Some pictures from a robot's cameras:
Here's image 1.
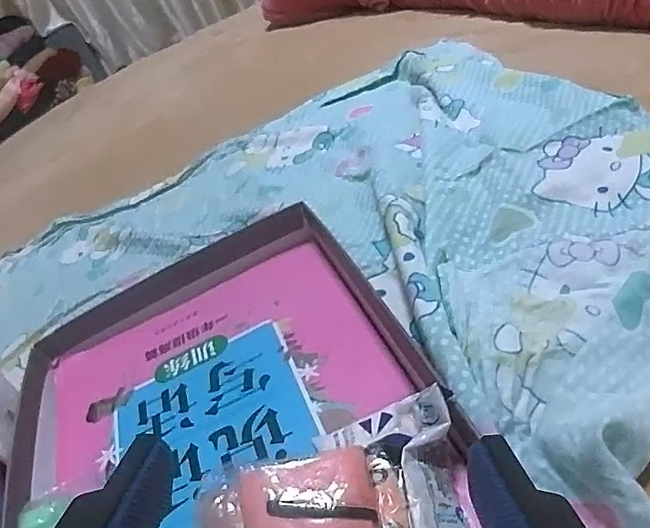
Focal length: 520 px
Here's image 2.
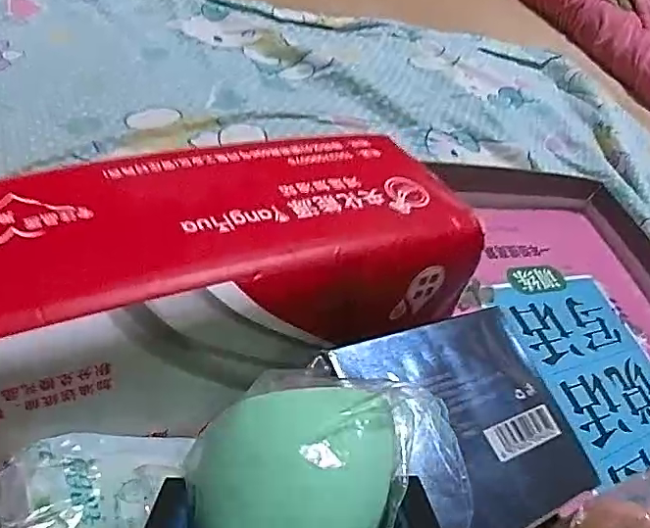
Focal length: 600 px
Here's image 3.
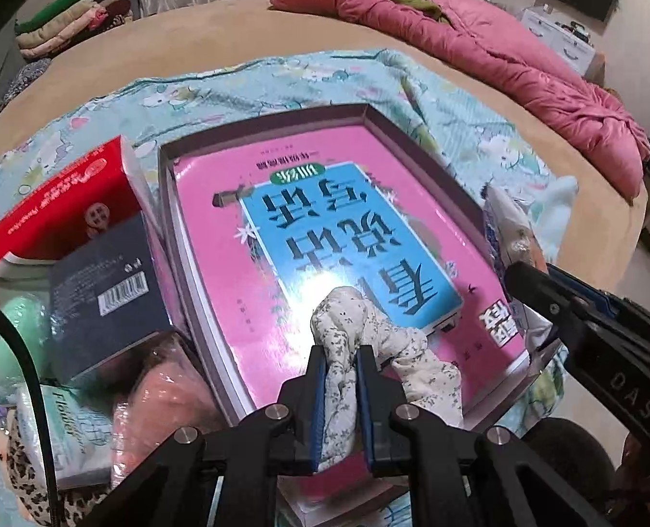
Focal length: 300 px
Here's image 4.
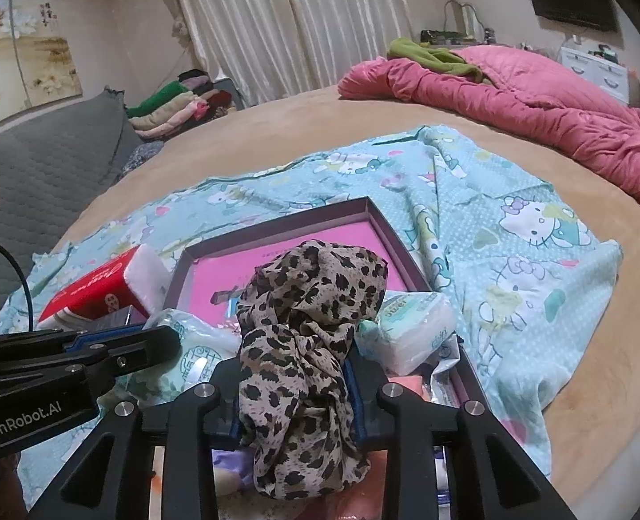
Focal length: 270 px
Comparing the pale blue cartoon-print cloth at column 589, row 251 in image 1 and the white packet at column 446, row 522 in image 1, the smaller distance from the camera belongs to the white packet.
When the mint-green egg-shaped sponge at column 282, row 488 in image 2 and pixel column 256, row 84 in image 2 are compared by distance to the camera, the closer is the mint-green egg-shaped sponge at column 282, row 488 in image 2.
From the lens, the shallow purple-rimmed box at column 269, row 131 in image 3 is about 272 millimeters away.
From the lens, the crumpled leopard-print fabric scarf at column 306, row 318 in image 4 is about 100 millimeters away.
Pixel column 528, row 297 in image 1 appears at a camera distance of 249 millimeters.
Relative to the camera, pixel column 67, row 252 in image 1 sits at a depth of 533 millimeters.
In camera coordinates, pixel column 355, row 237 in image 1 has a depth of 355 millimeters.
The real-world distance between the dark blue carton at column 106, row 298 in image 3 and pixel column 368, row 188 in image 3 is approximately 217 millimeters.
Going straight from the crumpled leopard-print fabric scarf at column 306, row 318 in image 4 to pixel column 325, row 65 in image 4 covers 2923 millimeters.
